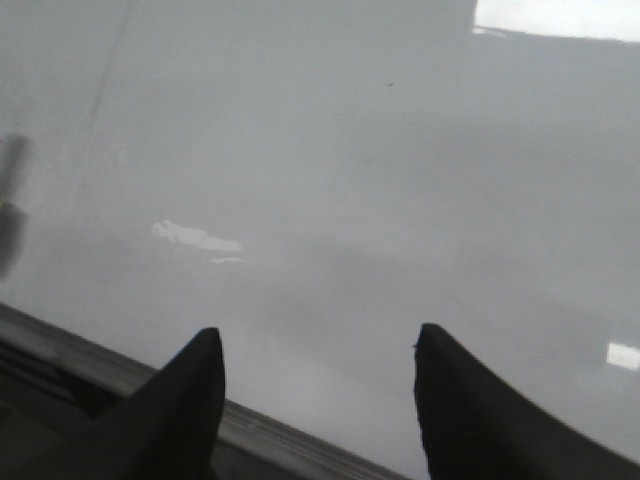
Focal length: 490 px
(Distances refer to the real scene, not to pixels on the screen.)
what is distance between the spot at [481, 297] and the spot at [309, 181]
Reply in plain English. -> About 9.4 cm, straight-line.
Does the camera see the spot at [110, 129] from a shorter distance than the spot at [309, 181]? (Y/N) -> N
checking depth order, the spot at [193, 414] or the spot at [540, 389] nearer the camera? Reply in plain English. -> Should be the spot at [193, 414].
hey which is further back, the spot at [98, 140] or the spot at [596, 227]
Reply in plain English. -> Probably the spot at [98, 140].
